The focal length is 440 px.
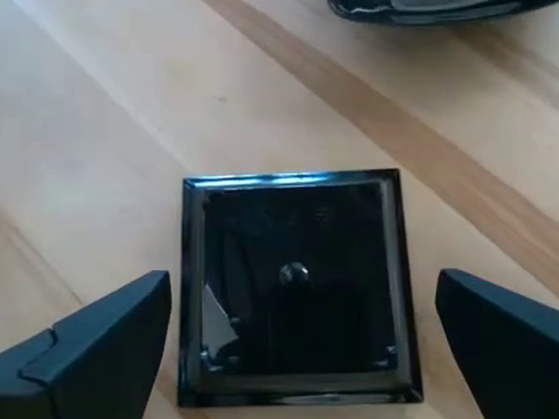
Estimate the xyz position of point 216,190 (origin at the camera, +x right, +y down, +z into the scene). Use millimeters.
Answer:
(-17, -5, 120)

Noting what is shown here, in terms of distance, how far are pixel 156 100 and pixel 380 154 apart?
7.0cm

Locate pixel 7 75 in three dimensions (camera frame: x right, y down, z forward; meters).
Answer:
(-0.088, -0.043, 0.140)

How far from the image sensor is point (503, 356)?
0.082 metres

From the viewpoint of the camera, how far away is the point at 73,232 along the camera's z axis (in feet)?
0.409

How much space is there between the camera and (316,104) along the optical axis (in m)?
0.133

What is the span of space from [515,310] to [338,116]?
0.073 meters

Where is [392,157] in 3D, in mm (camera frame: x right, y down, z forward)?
(32, -15, 127)

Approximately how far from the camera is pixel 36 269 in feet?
0.400

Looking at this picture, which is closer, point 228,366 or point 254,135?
point 228,366

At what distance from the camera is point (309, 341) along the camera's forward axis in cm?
10.9

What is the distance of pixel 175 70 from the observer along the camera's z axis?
0.453ft

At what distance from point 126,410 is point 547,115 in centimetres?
13.3

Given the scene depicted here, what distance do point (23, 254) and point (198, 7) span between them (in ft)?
0.308

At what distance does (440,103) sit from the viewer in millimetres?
131

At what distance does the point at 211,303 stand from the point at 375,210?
0.160 feet

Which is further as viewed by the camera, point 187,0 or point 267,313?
point 187,0

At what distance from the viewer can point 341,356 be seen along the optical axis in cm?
10.8

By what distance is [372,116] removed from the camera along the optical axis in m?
0.131

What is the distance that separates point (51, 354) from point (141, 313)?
0.023 m
